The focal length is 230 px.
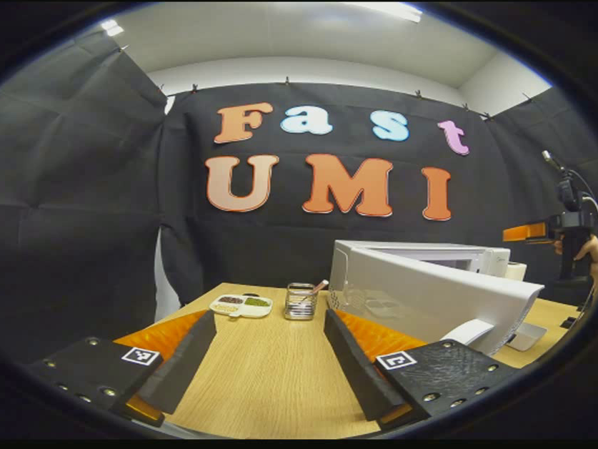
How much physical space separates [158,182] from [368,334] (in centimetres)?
116.4

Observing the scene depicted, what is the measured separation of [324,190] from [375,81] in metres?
1.252

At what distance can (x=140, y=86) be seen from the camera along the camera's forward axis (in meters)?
0.774

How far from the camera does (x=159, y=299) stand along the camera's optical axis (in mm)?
980

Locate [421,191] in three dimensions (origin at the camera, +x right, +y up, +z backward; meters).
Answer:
(0.569, 0.166, -0.935)

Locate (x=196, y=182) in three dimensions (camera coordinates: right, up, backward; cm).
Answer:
(-48.5, 22.9, -99.2)

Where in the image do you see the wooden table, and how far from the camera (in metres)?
(268, 385), 0.266 metres

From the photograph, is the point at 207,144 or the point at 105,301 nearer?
the point at 105,301

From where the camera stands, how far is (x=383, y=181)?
3.076 feet

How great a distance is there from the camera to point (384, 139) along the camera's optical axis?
965 millimetres

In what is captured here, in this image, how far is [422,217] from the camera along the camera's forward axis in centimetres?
92.6

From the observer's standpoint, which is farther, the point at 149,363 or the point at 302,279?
the point at 302,279

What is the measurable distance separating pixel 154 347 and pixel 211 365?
0.301 m

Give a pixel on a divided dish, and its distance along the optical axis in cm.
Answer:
(241, 305), 59.8 cm

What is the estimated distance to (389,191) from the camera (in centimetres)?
93.6

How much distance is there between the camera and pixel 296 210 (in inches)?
36.81

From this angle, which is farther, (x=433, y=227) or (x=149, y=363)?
(x=433, y=227)

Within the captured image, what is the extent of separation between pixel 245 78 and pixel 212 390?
74.14 inches

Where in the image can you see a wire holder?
(299,301)

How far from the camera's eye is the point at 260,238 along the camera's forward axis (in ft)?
3.076
